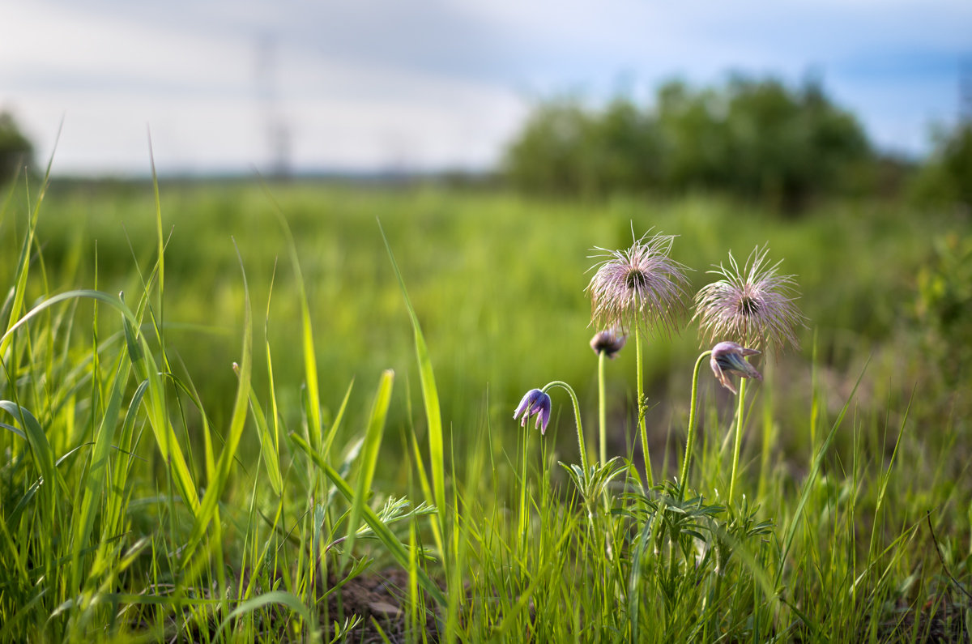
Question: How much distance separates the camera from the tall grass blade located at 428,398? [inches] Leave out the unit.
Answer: 13.8

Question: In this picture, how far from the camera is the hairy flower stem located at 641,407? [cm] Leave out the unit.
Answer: 37.5

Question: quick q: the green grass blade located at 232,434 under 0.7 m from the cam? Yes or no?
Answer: yes

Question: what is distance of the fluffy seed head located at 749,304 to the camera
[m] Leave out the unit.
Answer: 0.373

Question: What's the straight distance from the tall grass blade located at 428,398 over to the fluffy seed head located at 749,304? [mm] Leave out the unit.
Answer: 154

